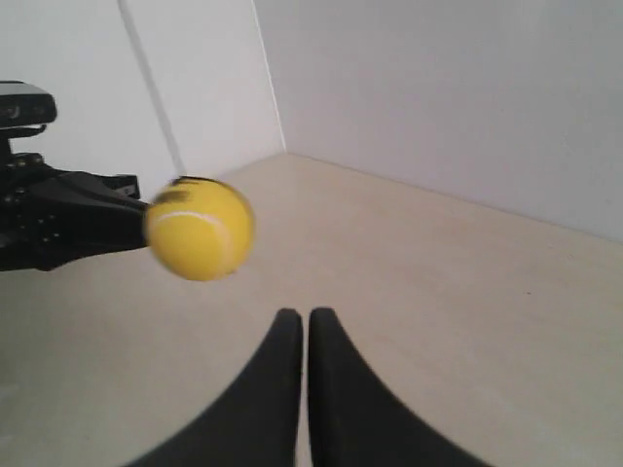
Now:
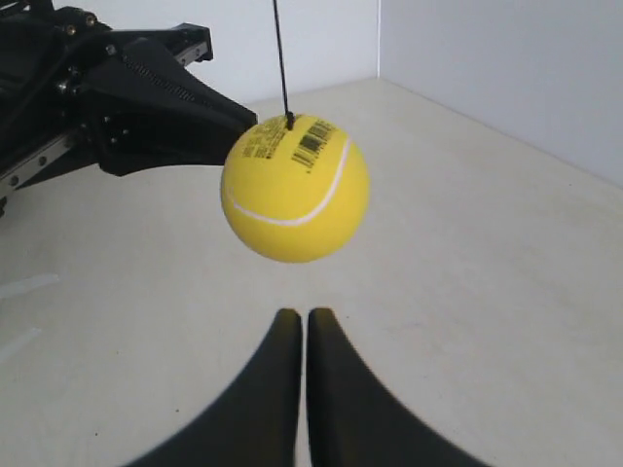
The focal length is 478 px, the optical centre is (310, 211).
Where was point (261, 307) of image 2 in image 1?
[216, 371]
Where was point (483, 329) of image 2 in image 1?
[403, 346]
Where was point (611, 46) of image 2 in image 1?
[460, 107]
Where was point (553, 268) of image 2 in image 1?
[451, 286]
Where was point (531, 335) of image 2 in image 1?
[439, 342]
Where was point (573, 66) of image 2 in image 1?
[438, 126]
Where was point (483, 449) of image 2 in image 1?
hidden
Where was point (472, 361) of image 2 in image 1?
[397, 372]
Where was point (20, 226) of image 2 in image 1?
out of view
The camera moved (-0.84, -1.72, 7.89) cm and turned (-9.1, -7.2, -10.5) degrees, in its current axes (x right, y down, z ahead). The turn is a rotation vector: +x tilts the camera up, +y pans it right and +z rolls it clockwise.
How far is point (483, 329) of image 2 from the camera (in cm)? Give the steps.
In image 1: (403, 346)
Lens distortion: small
Without the rotation = (403, 346) rotated by (9.1, 7.2, 10.5) degrees = (443, 290)
Shift in x = 443 - 483 = -40 px
Pixels from centre = 443 - 310 = 133 px
Depth = (focal length * move right - pixels from centre * move ahead) / shift = (478 * (-0.84) - 133 * 7.89) / (-40) = (-401.52 - 1049.37) / (-40) = -1450.89 / (-40) = 36.3 cm
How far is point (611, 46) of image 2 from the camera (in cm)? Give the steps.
In image 1: (460, 107)
Lens distortion: small
Without the rotation = (460, 107) rotated by (9.1, 7.2, 10.5) degrees = (564, 55)
Shift in x = 564 - 611 = -47 px
Pixels from centre = 564 - 310 = 254 px
Depth = (focal length * move right - pixels from centre * move ahead) / shift = (478 * (-0.84) - 254 * 7.89) / (-47) = (-401.52 - 2004.06) / (-47) = -2405.58 / (-47) = 51.2 cm
